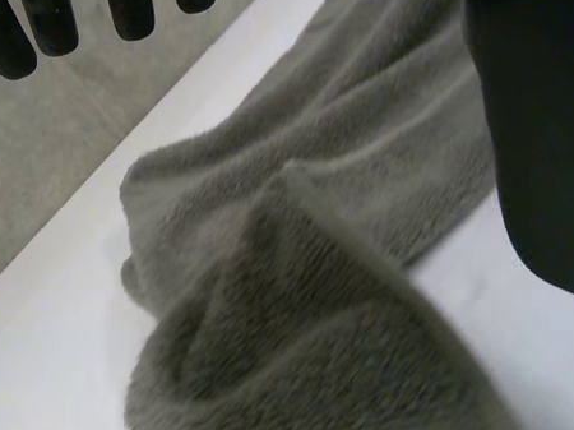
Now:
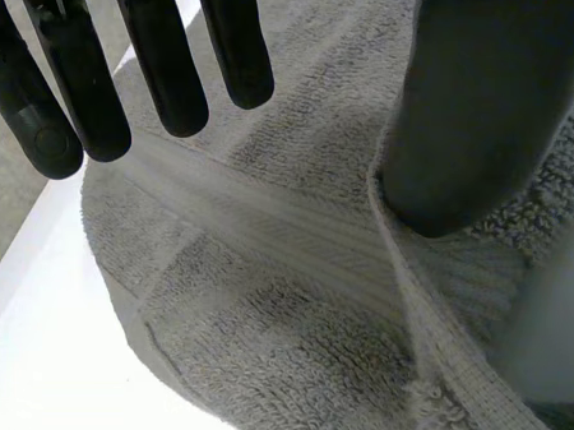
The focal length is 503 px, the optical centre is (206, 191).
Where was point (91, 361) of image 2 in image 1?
out of view
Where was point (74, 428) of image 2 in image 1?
out of view
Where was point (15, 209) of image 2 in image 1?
out of view
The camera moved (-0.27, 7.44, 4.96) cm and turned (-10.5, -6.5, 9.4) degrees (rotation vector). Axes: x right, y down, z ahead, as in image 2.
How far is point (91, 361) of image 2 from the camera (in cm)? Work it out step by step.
Same point in image 1: out of view, so can't triangulate
Depth by eye ≈ 29.5 cm
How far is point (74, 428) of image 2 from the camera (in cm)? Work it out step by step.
Same point in image 1: out of view, so can't triangulate
Depth by eye ≈ 27.5 cm
